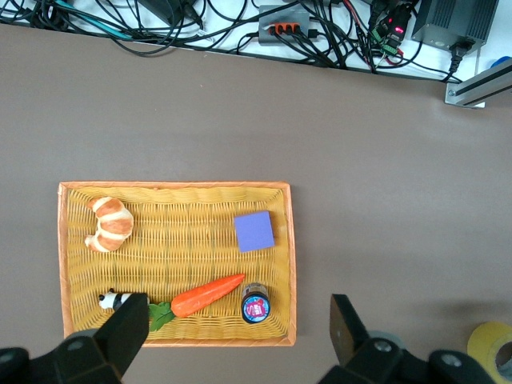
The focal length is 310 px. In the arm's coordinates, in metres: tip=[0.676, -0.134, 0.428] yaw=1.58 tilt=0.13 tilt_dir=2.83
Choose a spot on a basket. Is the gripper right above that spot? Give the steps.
Basket: pixel (182, 247)
Where the gripper would land: (244, 240)
Gap right in the image ~ -0.119 m
Gap up in the image ~ -0.017 m
Image right, in the arm's axes = (cos(yaw), sin(yaw)) = (cos(1.58), sin(1.58)) = (-0.009, 1.000)
Image up, in the arm's axes = (-sin(yaw), cos(yaw)) = (-1.000, -0.009)
Move = gap right * image right + gap up * image up = -0.119 * (-0.009, 1.000) + (-0.017) * (-1.000, -0.009) = (0.018, -0.119) m
Goal = tip + move = (0.676, -0.134) + (0.018, -0.119) = (0.694, -0.253) m
Length of the move = sqrt(0.018**2 + (-0.119)**2) = 0.120 m
Lined up (within 0.02 m)? 0.120 >= 0.02, so no
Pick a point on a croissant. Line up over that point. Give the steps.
Croissant: pixel (114, 218)
Where the gripper would land: (244, 240)
Gap right in the image ~ -0.223 m
Gap up in the image ~ 0.043 m
Image right, in the arm's axes = (cos(yaw), sin(yaw)) = (cos(1.58), sin(1.58)) = (-0.009, 1.000)
Image up, in the arm's axes = (-sin(yaw), cos(yaw)) = (-1.000, -0.009)
Move = gap right * image right + gap up * image up = -0.223 * (-0.009, 1.000) + 0.043 * (-1.000, -0.009) = (-0.041, -0.223) m
Goal = tip + move = (0.676, -0.134) + (-0.041, -0.223) = (0.635, -0.357) m
Length of the move = sqrt((-0.041)**2 + (-0.223)**2) = 0.227 m
Lined up to begin with (within 0.02 m)? 0.227 >= 0.02, so no
